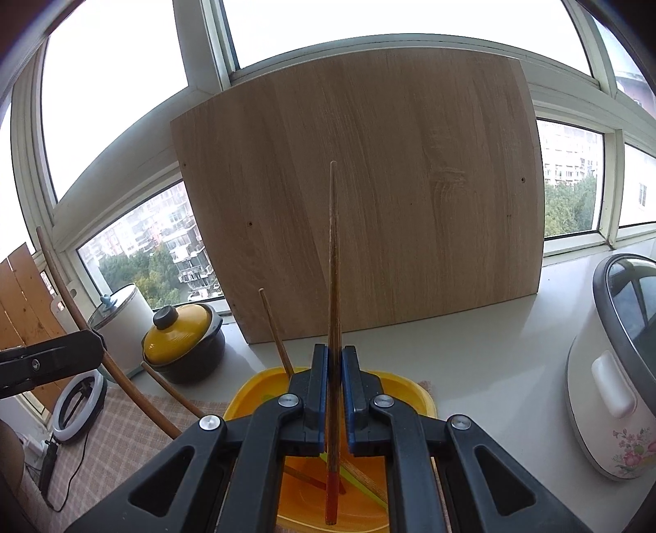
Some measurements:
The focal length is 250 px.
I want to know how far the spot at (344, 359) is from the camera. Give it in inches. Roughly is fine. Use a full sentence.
In camera coordinates, the spot at (344, 359) has a depth of 4in.
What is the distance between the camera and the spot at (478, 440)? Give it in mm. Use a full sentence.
From where the picture was taken, the spot at (478, 440) is about 56mm away.
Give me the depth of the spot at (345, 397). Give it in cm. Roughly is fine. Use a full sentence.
Looking through the camera, the spot at (345, 397) is about 8cm away.
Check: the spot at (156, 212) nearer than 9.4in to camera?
no
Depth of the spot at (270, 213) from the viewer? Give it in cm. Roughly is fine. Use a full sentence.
The estimated depth of the spot at (270, 213) from the camera is 33cm.
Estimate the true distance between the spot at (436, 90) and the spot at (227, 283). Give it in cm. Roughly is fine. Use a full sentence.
From the spot at (436, 90) to the spot at (227, 283) it is 42cm.
